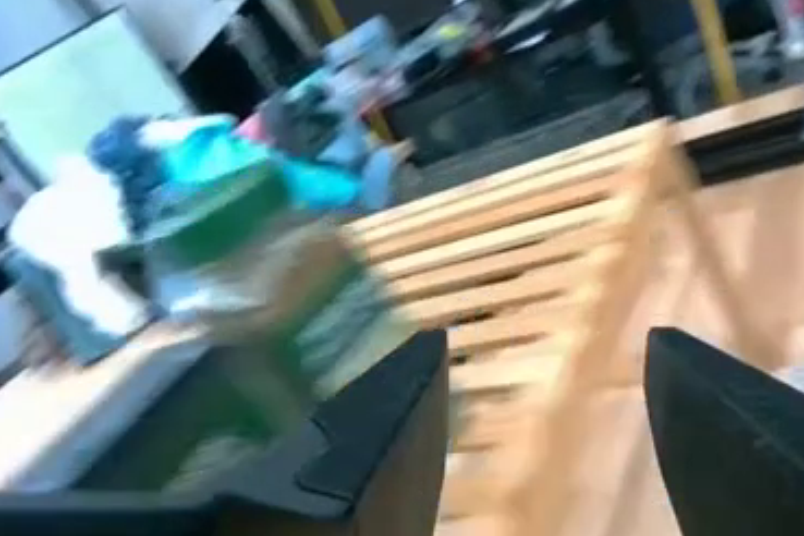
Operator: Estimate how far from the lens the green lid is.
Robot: approx. 0.201m
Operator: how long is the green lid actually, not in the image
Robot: approx. 0.040m
